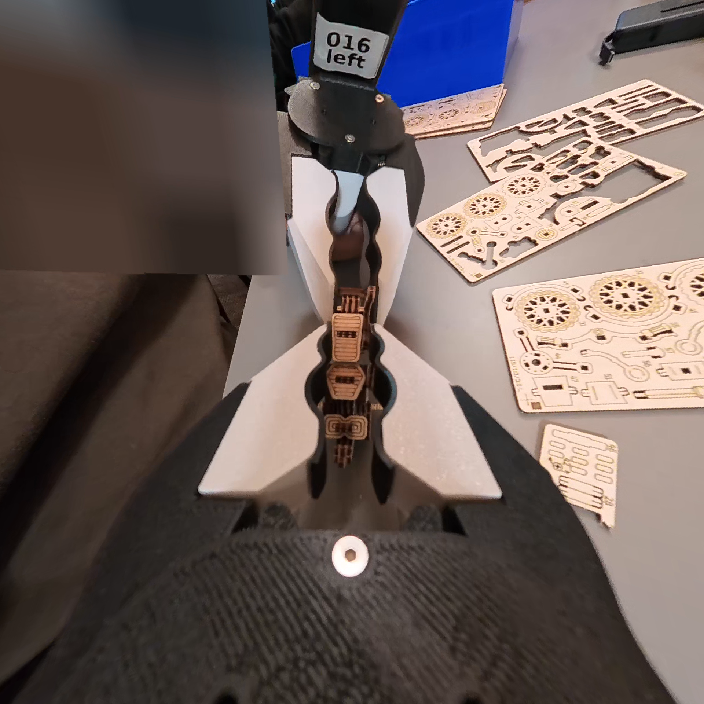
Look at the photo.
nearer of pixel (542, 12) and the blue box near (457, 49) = the blue box near (457, 49)
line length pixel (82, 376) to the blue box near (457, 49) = 508 millimetres
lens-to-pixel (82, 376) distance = 196 millimetres
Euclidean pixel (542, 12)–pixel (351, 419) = 735 millimetres
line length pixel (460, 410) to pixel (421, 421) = 13 millimetres
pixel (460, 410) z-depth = 84 millimetres
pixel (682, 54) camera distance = 292 millimetres
